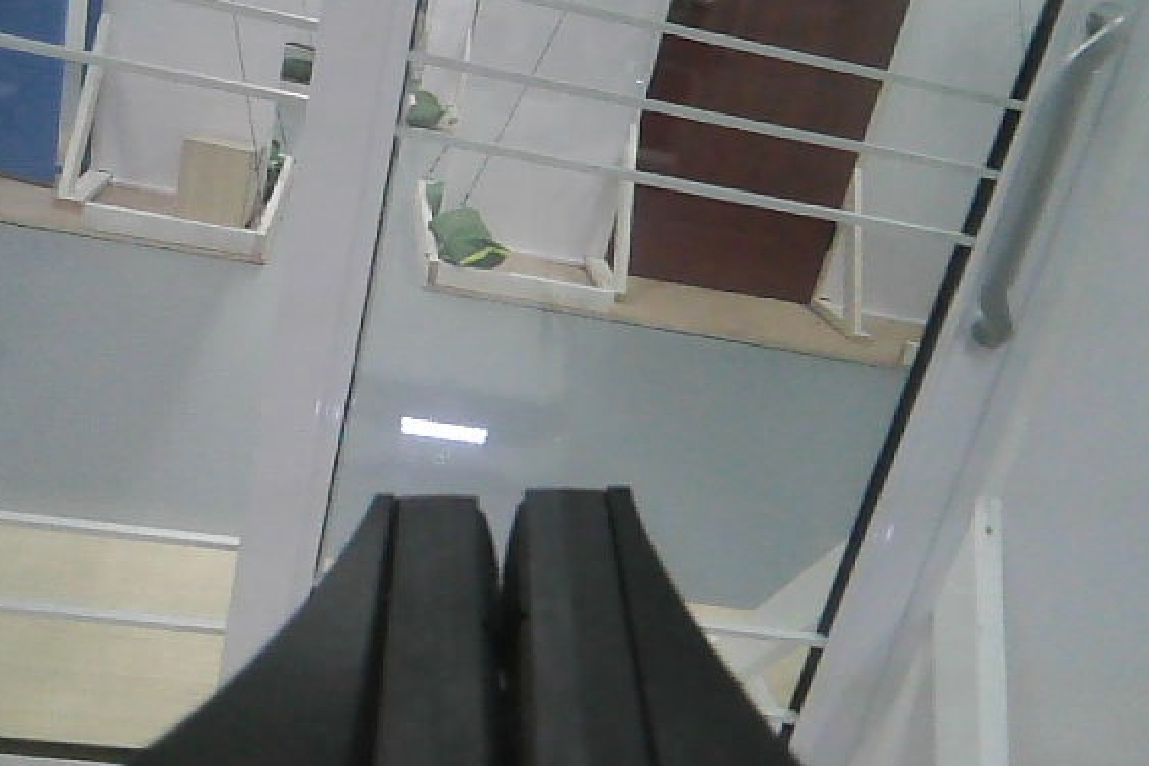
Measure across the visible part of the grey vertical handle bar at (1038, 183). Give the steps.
Actual size ≈ 33.7 cm
Endpoints: (979, 343), (1104, 5)
Size in pixels = √((1104 - 979)² + (343 - 5)²) = 360 px
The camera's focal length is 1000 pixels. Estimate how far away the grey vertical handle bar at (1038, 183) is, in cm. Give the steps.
Depth = focal length · actual size / size in pixels = 1000 · 33.7 / 360 = 93.6 cm
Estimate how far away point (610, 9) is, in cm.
90.2
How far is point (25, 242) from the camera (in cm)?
94.6
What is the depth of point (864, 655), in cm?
112.0
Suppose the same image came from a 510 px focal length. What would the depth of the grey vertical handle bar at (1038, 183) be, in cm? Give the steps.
Depth = focal length · actual size / size in pixels = 510 · 33.7 / 360 = 47.7 cm
